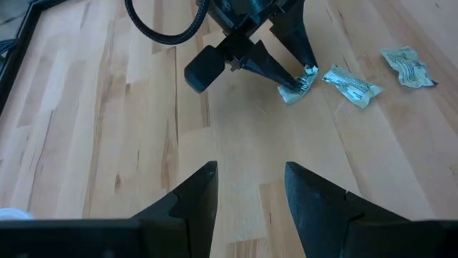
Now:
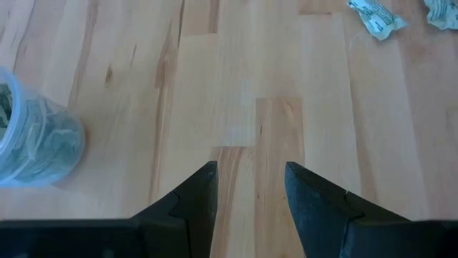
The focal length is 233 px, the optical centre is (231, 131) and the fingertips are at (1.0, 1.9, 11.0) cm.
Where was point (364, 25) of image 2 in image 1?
[344, 95]
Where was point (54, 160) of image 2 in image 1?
out of view
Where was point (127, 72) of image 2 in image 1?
[134, 176]
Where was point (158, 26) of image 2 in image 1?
[157, 129]
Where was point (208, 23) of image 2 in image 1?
[201, 118]
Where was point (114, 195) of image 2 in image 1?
out of view
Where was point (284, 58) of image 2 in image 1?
[277, 140]
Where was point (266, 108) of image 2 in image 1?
[271, 193]
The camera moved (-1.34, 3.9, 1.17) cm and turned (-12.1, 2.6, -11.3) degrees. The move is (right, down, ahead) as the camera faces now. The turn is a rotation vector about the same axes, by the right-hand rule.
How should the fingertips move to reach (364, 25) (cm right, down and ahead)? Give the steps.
In image 1: (344, 95)
Lens distortion: small
With the camera's turn undone = (344, 95) rotated by (12.1, -2.6, 11.3) degrees = (346, 67)
Parallax in y = 67 - 25 = 42 px
Pixels from centre = 67 - 131 = -64 px
Depth = (focal length * move down - pixels from centre * move ahead) / parallax = (233 * 3.9 - (-64) * 1.17) / 42 = (908.7 - (-74.88)) / 42 = 983.58 / 42 = 23.4 cm
Right of the camera: about 13.7 cm
Down from the camera: about -10.7 cm
Offset = (right, down, depth) - fingertips = (13.7, -10.7, 23.4) - (1.0, 1.9, 11.0) = (12.7, -12.6, 12.4) cm
Would the fingertips close on that exact spot? no
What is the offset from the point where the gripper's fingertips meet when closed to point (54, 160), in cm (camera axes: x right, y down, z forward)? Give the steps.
In image 1: out of view, so can't triangulate
Estimated depth: about 21.3 cm
Right of the camera: about -16.4 cm
Down from the camera: about 2.8 cm
Offset = (right, down, depth) - fingertips = (-16.4, 2.8, 21.3) - (1.0, 1.9, 11.0) = (-17.4, 0.9, 10.3) cm
Would the fingertips close on that exact spot? no
